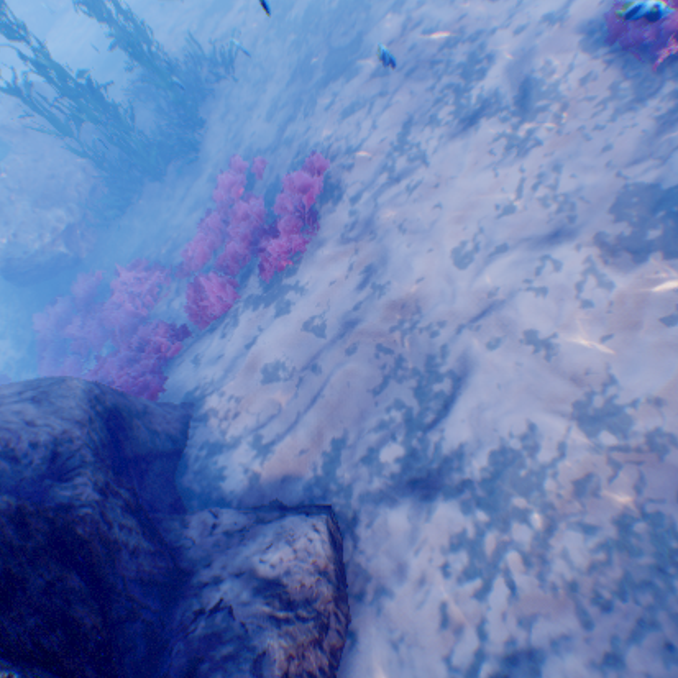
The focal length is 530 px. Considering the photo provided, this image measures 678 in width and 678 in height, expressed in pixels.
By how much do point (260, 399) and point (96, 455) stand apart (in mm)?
2362

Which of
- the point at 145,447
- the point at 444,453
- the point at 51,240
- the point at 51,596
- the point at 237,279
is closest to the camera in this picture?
the point at 51,596

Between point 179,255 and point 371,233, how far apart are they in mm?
6530

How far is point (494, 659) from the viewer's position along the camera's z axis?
14.4 ft

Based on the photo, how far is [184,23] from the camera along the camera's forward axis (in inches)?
636

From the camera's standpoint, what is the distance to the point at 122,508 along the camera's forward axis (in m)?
4.86

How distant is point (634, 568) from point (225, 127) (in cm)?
1259

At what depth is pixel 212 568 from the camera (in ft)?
16.3

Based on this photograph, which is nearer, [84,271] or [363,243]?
[363,243]

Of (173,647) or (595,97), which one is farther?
(595,97)

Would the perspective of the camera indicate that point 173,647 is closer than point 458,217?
Yes

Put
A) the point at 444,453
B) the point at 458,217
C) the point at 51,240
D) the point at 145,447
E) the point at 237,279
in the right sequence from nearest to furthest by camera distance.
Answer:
the point at 444,453
the point at 145,447
the point at 458,217
the point at 237,279
the point at 51,240

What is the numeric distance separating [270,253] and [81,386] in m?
3.81

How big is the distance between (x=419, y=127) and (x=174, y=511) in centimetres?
661

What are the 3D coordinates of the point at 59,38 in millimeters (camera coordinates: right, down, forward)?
(-13107, -14085, 23650)

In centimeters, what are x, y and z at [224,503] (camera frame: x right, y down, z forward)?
(-139, 196, 626)

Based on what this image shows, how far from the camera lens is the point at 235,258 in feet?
32.6

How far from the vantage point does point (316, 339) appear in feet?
23.9

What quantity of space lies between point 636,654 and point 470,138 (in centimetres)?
629

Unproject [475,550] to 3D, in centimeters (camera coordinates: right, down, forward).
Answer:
(125, 197, 501)

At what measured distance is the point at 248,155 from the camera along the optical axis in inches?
470

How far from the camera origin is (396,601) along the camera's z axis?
4949 millimetres

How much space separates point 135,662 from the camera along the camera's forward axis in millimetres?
4473
